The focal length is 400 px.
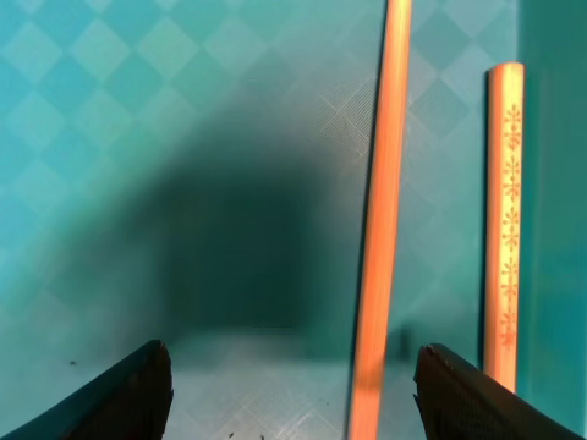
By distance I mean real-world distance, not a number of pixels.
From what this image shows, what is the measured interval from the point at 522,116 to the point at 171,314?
0.105 meters

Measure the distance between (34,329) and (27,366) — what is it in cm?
1.1

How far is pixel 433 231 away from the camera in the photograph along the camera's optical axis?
10.6 centimetres

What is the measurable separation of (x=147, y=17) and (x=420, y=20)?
2.80 inches

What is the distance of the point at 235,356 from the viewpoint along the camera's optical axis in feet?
0.356

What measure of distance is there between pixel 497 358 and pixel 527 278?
2.3 centimetres

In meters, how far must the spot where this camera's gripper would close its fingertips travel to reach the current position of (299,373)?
0.016

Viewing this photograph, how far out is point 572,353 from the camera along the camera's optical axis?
0.097 metres

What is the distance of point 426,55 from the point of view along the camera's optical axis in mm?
103

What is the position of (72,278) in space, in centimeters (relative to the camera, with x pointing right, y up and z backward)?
(-6.0, -1.6, -10.7)

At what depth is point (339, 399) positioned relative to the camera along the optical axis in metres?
0.109

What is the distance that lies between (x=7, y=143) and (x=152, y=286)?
54 mm

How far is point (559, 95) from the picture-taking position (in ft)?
0.311

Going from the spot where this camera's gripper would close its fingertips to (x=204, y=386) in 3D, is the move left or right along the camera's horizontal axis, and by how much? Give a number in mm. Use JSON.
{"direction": "left", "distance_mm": 24}

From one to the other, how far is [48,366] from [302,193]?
0.085 metres

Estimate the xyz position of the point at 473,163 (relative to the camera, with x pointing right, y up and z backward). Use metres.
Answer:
(0.048, 0.015, -0.104)

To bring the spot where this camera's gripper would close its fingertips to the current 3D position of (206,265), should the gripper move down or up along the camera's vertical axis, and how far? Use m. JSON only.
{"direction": "up", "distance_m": 0.022}

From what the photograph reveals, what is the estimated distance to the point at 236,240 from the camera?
4.20 inches

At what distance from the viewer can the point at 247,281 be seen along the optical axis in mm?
107

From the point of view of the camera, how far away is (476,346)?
107 mm

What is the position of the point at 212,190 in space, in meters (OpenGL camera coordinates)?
(-0.022, 0.008, -0.106)

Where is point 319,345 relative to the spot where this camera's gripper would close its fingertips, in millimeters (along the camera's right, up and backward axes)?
(7, 0, -13)
